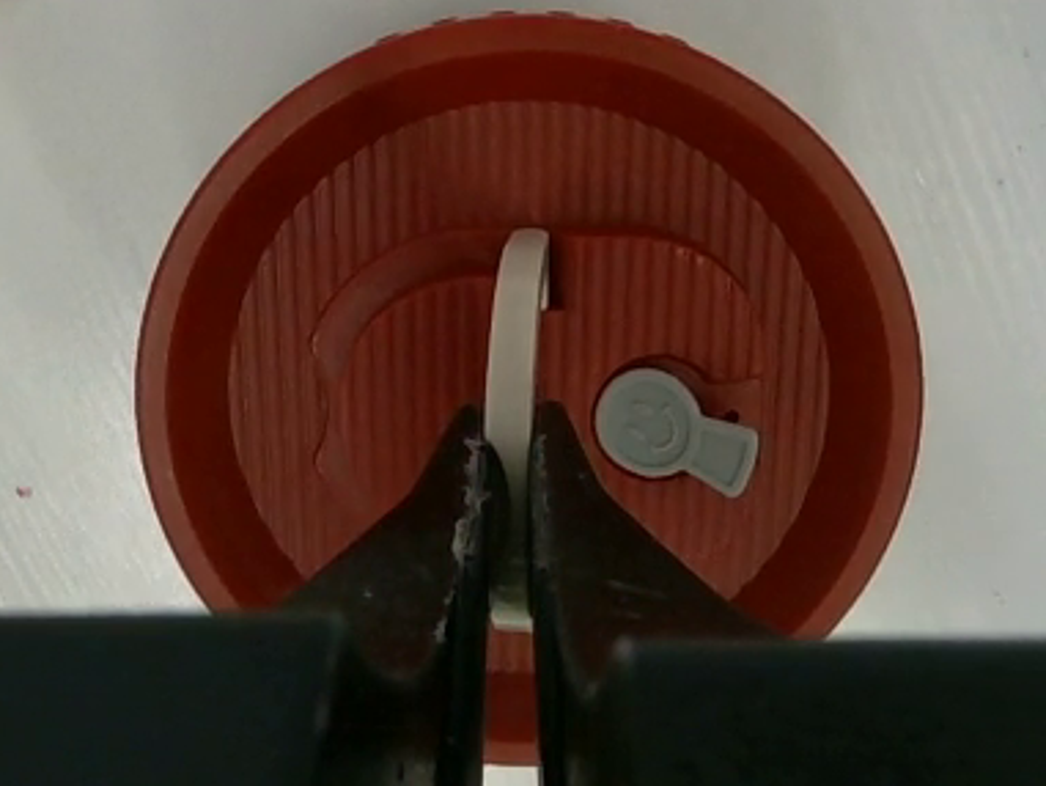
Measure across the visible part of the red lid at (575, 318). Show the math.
Real size ≈ 11.0 cm
Opposite edges: (152, 299), (914, 335)
Size in pixels = √((914 − 152)² + (335 − 299)²) = 763 px
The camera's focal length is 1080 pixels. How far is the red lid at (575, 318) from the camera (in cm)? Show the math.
Depth = focal length × real size / size in pixels = 1080 × 11.0 / 763 = 15.6 cm
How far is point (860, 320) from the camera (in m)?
0.160
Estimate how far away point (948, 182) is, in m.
0.220
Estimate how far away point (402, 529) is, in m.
0.099
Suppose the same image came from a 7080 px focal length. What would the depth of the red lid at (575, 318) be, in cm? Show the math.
Depth = focal length × real size / size in pixels = 7080 × 11.0 / 763 = 102.1 cm
